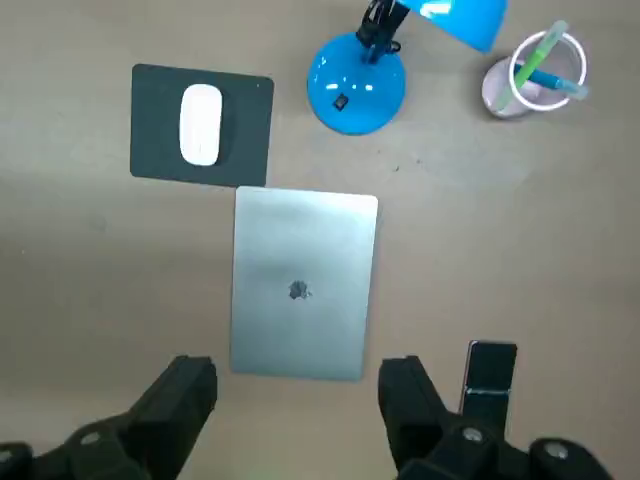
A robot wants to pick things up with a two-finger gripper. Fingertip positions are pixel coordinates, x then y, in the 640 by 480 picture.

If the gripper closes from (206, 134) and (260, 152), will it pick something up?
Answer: No

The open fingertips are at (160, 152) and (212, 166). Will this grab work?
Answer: No

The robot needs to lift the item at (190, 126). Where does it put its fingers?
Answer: [[177, 123], [230, 129]]

